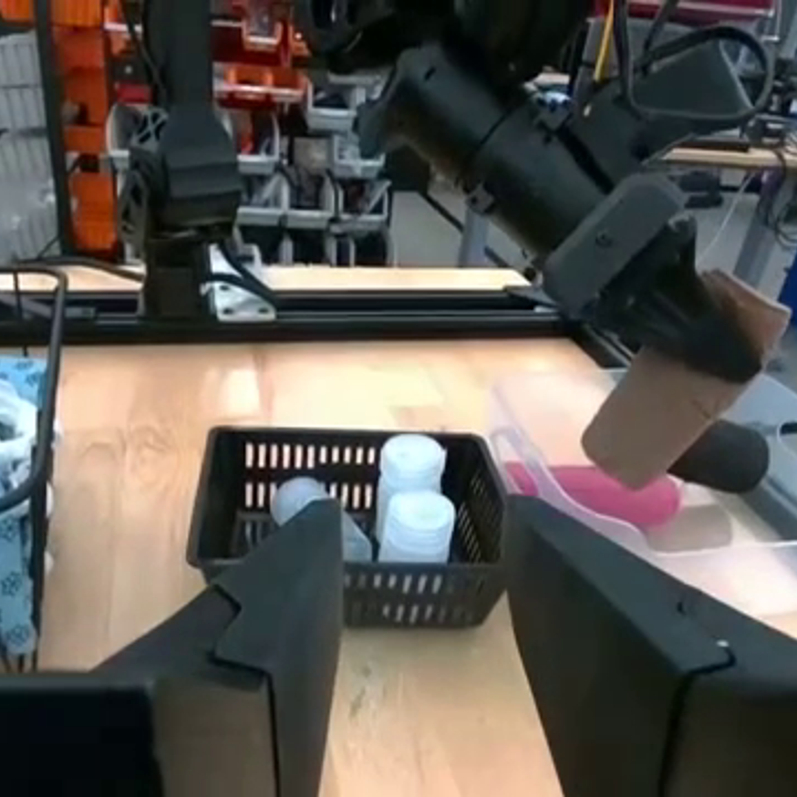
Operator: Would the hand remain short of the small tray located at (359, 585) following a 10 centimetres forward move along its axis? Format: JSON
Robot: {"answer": true}
